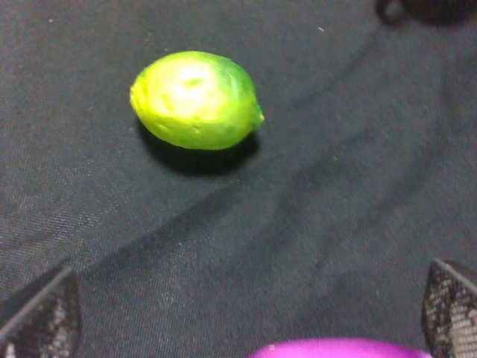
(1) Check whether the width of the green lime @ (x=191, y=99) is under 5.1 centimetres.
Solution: No
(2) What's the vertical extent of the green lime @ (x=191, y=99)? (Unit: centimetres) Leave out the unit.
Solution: 5.8
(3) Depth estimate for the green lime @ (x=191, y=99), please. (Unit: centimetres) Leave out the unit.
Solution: 28.4
